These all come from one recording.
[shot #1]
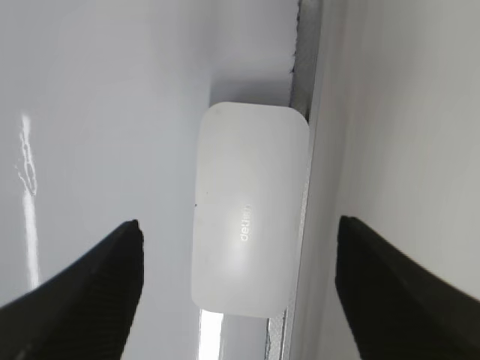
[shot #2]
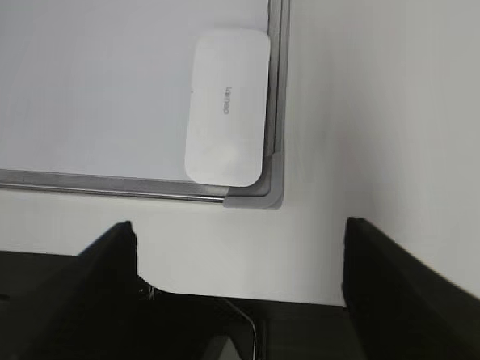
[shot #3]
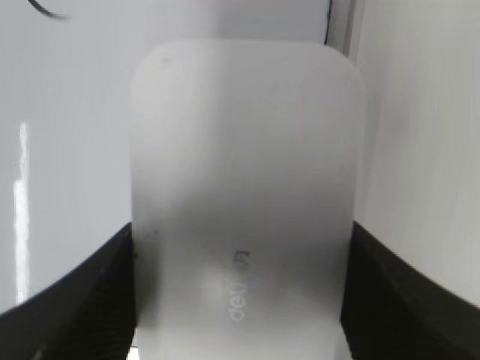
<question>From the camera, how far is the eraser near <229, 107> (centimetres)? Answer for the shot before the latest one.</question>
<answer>30.8 centimetres</answer>
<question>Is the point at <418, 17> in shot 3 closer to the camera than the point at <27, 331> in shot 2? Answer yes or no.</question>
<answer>no</answer>
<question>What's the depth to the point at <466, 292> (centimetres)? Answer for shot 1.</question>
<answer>24.5 centimetres</answer>
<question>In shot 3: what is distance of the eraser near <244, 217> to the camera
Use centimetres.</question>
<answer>10.1 centimetres</answer>
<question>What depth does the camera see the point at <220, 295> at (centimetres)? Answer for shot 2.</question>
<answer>32.2 centimetres</answer>
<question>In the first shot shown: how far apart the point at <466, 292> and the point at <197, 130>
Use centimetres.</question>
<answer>20.7 centimetres</answer>
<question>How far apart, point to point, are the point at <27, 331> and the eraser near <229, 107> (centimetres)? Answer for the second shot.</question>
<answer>25.4 centimetres</answer>
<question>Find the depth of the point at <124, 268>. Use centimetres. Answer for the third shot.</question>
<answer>9.4 centimetres</answer>
